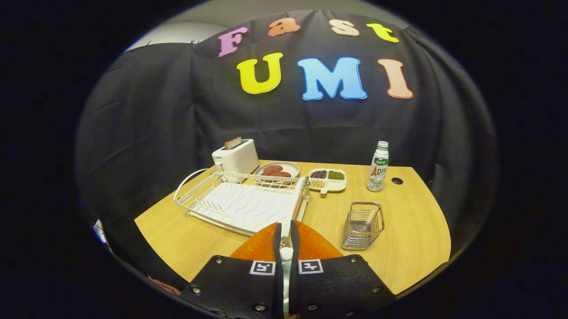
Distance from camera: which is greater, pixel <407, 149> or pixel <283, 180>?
pixel <407, 149>
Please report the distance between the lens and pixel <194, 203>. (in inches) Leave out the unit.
18.3
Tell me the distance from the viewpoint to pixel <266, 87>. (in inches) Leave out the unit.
28.0
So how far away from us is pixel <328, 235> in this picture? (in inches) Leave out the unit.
12.5
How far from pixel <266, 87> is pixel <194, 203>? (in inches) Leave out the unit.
30.3
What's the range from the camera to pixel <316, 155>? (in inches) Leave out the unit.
32.3
